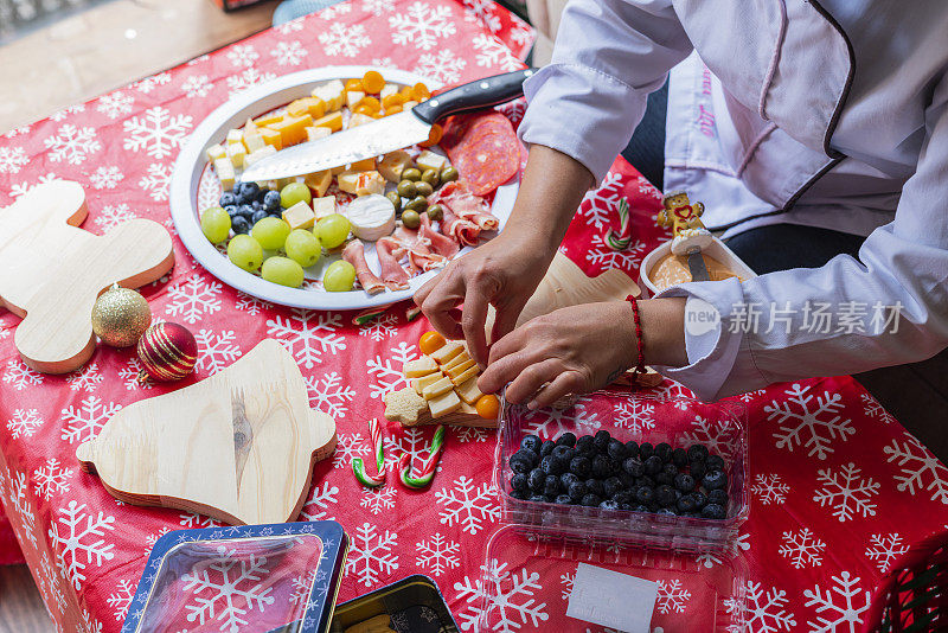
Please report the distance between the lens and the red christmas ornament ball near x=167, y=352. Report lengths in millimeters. Its depth is about 878 mm.
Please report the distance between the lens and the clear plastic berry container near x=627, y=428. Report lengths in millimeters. Its depth is about 880 mm.
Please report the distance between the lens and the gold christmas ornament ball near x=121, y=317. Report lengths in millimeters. Its depth is about 895 mm.
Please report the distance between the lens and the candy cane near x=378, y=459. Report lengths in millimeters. Its depth is about 872 mm.
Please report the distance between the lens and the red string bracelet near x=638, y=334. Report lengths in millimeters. Its depth is about 862 mm.
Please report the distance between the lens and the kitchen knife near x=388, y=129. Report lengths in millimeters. Its depth is about 1056 mm.
